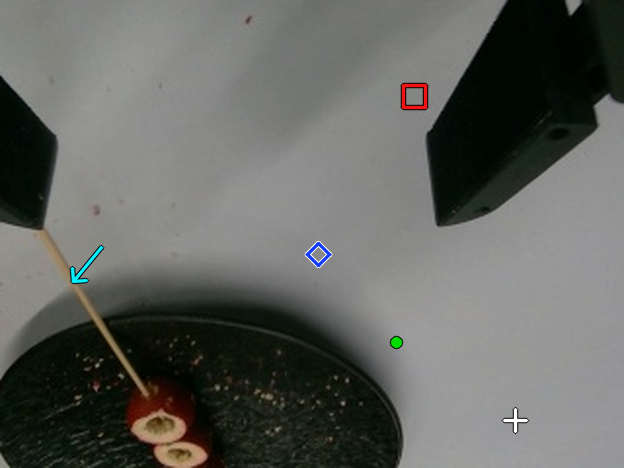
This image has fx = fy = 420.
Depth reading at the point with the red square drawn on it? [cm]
14.6 centimeters
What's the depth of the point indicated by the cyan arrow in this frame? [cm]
17.6 centimeters
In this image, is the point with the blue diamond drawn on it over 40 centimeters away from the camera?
no
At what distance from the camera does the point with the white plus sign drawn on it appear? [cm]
25.0 centimeters
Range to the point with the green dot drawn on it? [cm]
21.0 centimeters
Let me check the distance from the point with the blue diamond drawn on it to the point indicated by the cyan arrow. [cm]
10.6 centimeters
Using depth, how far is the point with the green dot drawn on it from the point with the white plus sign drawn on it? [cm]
10.2 centimeters
